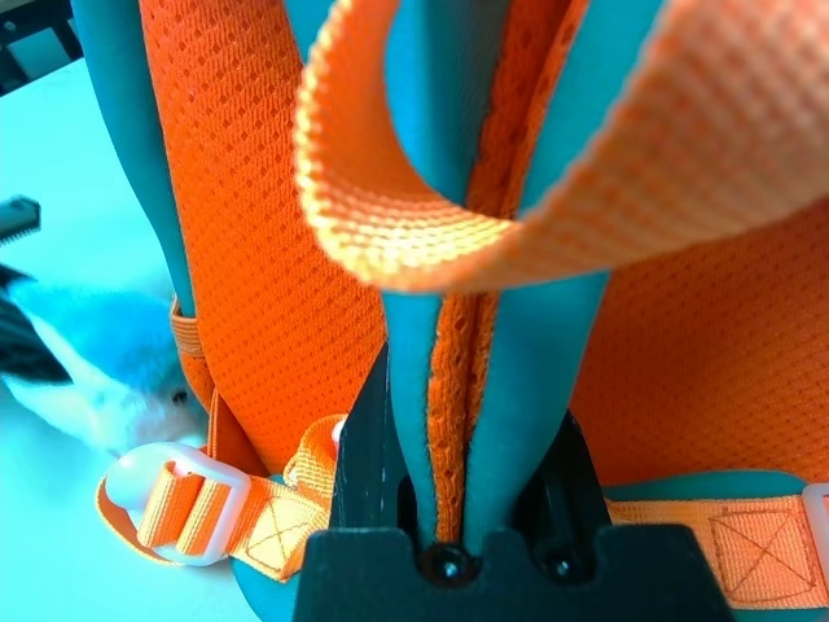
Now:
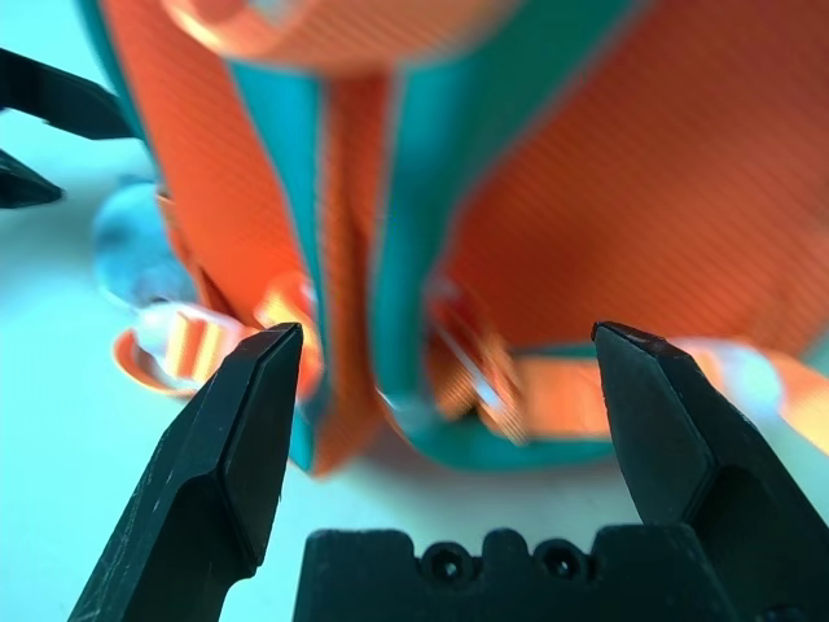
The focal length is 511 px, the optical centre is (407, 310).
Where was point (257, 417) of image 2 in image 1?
on the gripper
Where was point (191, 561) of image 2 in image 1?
on the gripper
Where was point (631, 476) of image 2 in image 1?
on the gripper
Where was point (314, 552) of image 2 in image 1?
on the gripper
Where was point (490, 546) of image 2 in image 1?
on the gripper
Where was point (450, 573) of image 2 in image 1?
on the gripper
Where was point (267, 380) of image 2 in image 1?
on the gripper
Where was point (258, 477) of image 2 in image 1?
on the gripper
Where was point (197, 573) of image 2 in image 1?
on the gripper
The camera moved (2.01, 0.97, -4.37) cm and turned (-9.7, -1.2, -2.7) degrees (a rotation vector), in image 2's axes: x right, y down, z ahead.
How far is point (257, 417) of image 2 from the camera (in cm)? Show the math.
Same point in image 1: it moves with the camera, so can't triangulate
Depth by eye ≈ 9.1 cm
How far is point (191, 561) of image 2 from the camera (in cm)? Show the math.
Same point in image 1: it moves with the camera, so can't triangulate
Depth by eye ≈ 7.2 cm
